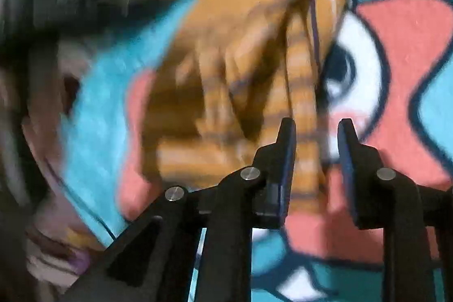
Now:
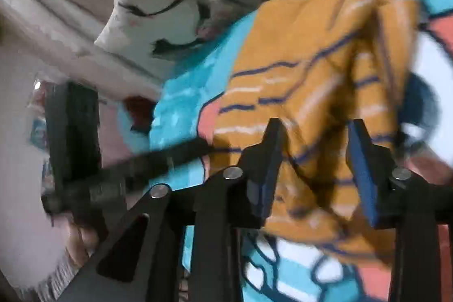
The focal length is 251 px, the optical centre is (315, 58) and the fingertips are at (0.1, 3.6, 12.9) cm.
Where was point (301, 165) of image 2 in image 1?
[234, 95]
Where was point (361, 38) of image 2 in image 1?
[296, 8]
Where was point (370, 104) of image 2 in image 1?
[298, 59]
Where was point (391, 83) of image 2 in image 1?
[316, 47]
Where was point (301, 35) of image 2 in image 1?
[242, 3]
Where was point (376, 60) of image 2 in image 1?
[306, 27]
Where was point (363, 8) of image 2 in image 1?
out of view
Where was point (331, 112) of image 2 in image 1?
[263, 59]
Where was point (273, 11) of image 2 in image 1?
out of view
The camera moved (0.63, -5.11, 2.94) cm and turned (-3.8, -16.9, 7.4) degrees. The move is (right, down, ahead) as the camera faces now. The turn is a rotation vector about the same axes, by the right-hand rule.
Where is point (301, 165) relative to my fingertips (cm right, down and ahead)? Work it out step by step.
Match in image 1: (234, 95)
Lens distortion: small
Without the rotation = (234, 95) rotated by (3.8, 16.9, -7.4) degrees = (315, 82)
Disparity in y = 82 − 165 = -83 px
Pixels from centre = 82 − 58 = 24 px
Depth = (focal length × move down − pixels from centre × move ahead) / disparity = (251 × (-5.11) − 24 × 2.94) / (-83) = (-1282.61 − 70.56) / (-83) = -1353.17 / (-83) = 16.3 cm
Right of the camera ≈ -0.9 cm
Down from the camera ≈ 7.4 cm
Offset = (right, down, depth) − fingertips = (-0.9, 7.4, 16.3) − (0.1, 3.6, 12.9) = (-1.0, 3.8, 3.4) cm
Would closing now pinch that exact spot? no
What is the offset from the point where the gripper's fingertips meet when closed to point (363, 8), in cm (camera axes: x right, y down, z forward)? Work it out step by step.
Match in image 1: out of view, so can't triangulate
Depth by eye ≈ 19.9 cm
Right of the camera ≈ 3.9 cm
Down from the camera ≈ -4.1 cm
Offset = (right, down, depth) − fingertips = (3.9, -4.1, 19.9) − (0.1, 3.6, 12.9) = (3.8, -7.7, 7.0) cm
Would closing now pinch that exact spot? no
